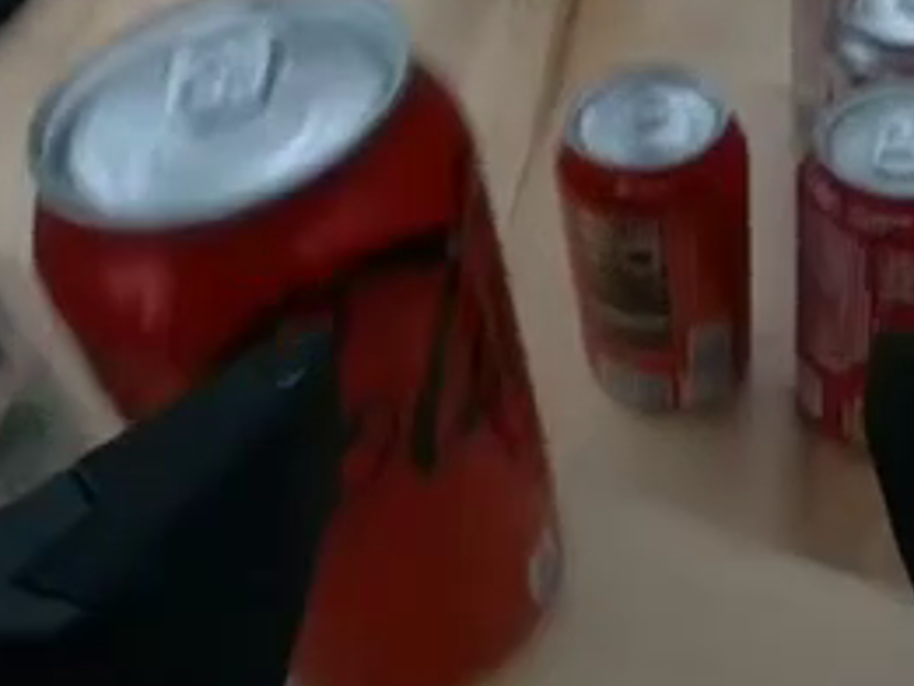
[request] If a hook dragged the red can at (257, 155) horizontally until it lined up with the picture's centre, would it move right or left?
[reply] Right
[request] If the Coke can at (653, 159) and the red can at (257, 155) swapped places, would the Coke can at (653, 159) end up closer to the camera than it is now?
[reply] Yes
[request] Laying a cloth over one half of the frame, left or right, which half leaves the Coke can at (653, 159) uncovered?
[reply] Left
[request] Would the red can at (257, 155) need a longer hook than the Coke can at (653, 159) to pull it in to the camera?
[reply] No
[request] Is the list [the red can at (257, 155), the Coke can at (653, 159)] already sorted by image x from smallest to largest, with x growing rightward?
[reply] Yes
